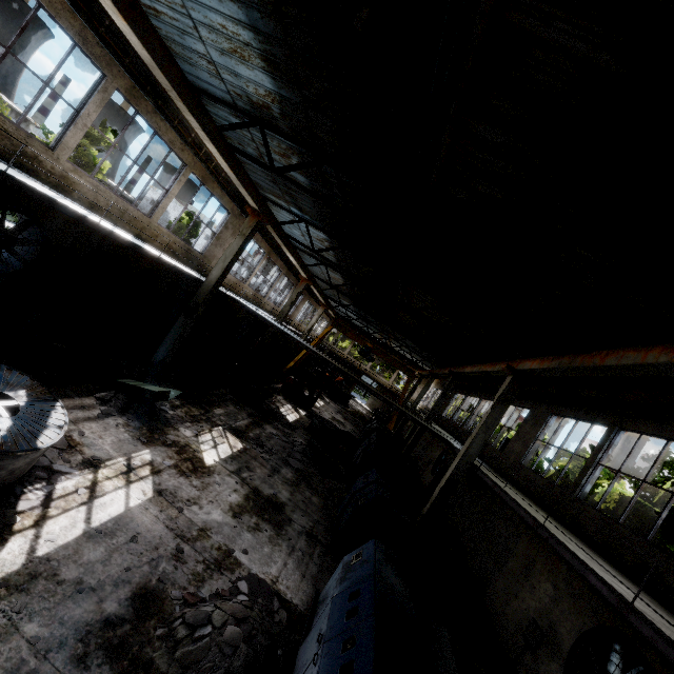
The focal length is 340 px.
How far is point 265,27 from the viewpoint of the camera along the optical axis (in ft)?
23.5

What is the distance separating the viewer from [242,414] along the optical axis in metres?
15.1

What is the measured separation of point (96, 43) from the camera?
8891 mm

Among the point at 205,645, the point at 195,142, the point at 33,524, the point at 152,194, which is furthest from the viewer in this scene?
the point at 152,194

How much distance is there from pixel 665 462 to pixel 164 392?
2044cm

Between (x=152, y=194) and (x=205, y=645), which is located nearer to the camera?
(x=205, y=645)

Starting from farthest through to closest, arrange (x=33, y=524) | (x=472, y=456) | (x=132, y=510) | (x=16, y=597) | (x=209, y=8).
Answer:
(x=472, y=456) → (x=209, y=8) → (x=132, y=510) → (x=33, y=524) → (x=16, y=597)

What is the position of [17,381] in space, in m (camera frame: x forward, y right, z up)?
(6.00, -5.69, -0.80)

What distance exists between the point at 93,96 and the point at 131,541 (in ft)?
37.7

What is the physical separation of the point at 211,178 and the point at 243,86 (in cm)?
606

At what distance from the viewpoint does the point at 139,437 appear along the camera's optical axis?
345 inches

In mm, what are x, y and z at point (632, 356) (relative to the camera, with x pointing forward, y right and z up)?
(7000, 6136, -405)

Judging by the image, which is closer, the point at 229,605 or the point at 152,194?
the point at 229,605

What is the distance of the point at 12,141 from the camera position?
855cm

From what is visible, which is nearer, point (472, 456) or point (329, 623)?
point (329, 623)

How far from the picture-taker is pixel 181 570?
593 cm

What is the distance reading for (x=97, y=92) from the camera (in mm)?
9523

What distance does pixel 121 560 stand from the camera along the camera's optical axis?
543cm

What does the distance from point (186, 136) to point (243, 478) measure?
40.6ft

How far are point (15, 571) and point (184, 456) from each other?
15.9 ft

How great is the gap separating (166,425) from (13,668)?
22.4ft

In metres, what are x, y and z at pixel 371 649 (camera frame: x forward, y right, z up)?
(4.28, 0.43, -3.97)

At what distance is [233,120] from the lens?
12.1m
